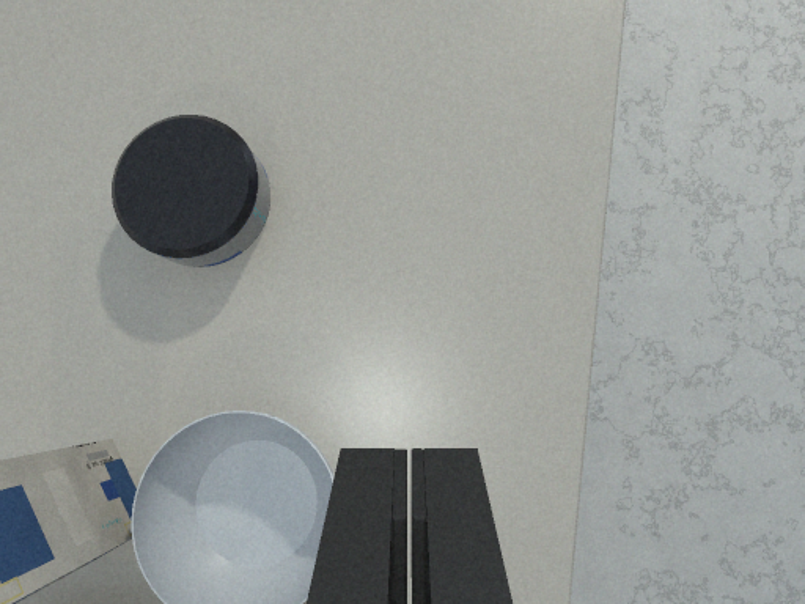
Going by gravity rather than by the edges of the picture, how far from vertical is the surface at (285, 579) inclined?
37°.
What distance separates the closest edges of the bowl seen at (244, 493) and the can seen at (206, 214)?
0.089 metres.
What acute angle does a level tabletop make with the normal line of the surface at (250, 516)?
90°.
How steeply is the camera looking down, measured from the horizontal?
82°.
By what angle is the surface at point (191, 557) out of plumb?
37°.
